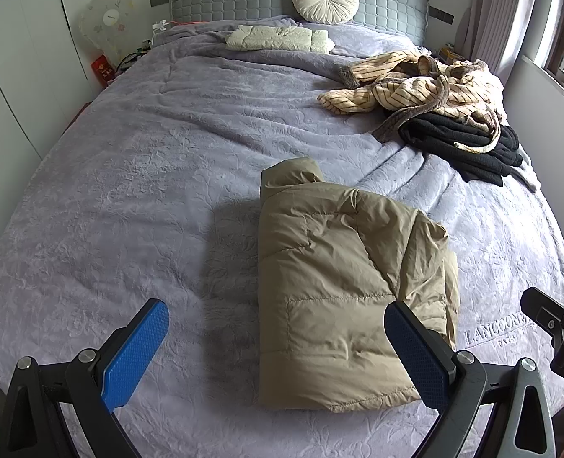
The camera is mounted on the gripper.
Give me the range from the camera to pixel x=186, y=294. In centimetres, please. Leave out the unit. 40.9
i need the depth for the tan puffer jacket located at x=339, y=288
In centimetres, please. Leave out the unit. 30.1
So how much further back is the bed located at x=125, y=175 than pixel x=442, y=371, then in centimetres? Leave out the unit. 50.9
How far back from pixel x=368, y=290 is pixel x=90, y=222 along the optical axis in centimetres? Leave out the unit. 18.8
